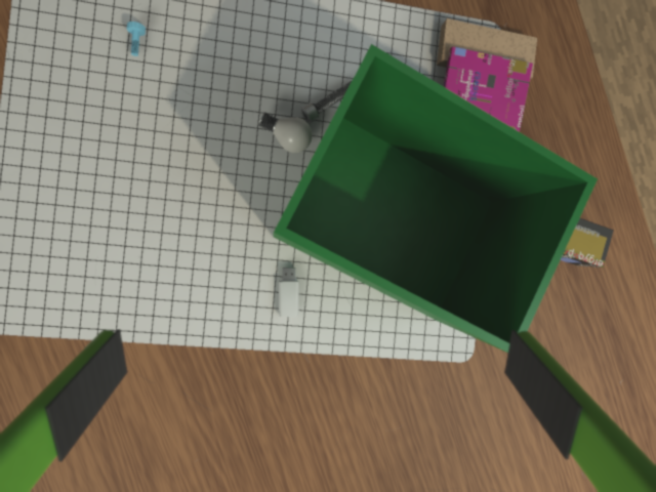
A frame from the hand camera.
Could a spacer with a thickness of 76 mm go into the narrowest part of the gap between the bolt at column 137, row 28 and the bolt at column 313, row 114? Yes.
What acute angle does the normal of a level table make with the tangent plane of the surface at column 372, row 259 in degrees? Approximately 90 deg.
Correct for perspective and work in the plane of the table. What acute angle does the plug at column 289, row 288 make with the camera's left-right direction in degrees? Approximately 90 deg.
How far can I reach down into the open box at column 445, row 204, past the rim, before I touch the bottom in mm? Approximately 119 mm.
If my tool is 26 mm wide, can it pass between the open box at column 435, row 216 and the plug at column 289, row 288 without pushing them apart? No.
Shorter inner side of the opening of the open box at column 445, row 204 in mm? Approximately 121 mm.
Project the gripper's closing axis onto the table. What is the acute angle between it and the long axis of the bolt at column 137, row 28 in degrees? Approximately 87 deg.
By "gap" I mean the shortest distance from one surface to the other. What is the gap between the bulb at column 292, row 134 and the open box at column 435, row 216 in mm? Approximately 9 mm.
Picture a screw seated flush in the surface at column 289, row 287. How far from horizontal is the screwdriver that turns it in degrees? Approximately 89 deg.
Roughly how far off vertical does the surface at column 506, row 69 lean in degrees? Approximately 81 deg.
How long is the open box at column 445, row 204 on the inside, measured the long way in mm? Approximately 165 mm.
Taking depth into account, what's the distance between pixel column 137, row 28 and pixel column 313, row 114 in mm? Approximately 161 mm.
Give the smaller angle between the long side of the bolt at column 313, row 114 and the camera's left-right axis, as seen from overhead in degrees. Approximately 34 deg.
